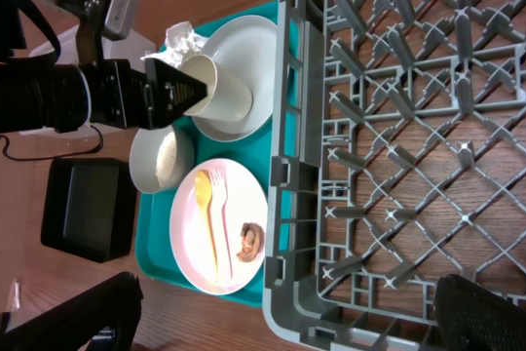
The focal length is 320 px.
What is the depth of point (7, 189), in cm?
79.6
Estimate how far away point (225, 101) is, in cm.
39.8
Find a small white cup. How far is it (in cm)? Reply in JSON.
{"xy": [226, 105], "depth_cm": 40.4}
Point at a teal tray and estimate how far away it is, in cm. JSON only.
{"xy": [247, 150], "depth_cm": 45.0}
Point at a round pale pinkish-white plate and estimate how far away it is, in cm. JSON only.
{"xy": [245, 205], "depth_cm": 43.4}
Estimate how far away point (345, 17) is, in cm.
35.1
